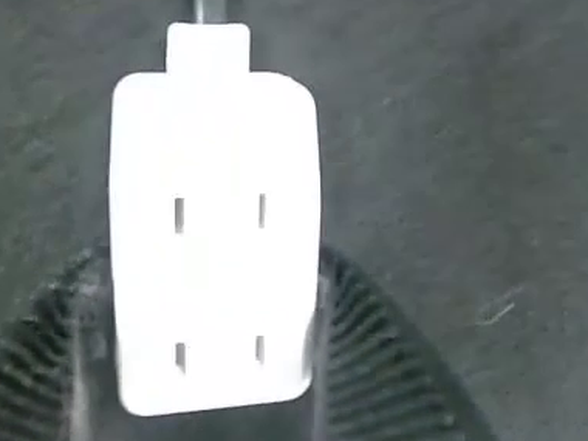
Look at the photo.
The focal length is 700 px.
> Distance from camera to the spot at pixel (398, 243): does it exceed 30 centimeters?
no
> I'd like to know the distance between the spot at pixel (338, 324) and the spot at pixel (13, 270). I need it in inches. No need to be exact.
roughly 2 inches
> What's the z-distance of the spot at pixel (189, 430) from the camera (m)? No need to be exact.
roughly 0.13 meters
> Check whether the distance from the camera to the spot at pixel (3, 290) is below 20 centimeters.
yes
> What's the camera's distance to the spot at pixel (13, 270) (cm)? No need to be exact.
roughly 11 centimeters
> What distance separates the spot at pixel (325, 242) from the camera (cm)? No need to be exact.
roughly 12 centimeters
